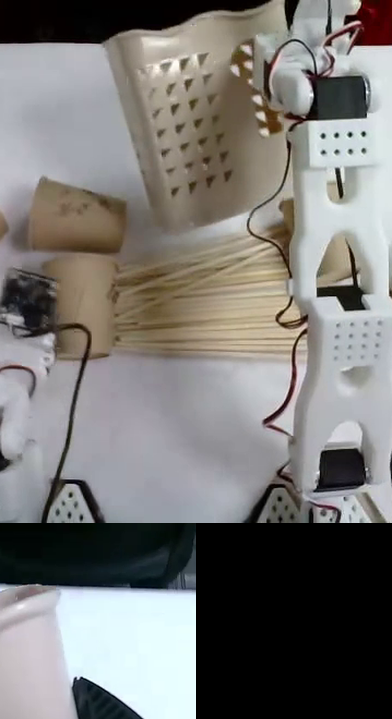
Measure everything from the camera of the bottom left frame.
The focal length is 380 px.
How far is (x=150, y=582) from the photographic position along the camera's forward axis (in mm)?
641

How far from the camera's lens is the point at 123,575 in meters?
0.61

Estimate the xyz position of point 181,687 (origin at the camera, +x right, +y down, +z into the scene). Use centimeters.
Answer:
(6.5, 5.3, 31.2)

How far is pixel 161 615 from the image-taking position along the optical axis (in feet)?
1.13

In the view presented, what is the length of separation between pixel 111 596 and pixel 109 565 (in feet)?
0.81

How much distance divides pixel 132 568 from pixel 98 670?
314mm

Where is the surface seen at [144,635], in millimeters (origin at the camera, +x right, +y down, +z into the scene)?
(40, 12, 335)

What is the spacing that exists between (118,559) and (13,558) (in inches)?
6.34

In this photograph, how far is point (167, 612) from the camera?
34.5 centimetres

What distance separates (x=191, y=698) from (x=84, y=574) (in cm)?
33.7

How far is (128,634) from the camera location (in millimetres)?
336

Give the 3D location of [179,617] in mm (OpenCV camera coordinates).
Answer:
(70, -3, 342)

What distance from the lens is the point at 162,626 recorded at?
0.34 metres

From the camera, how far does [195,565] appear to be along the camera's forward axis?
1.17 m

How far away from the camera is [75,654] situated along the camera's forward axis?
328 millimetres

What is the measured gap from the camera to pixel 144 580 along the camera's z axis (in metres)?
0.63
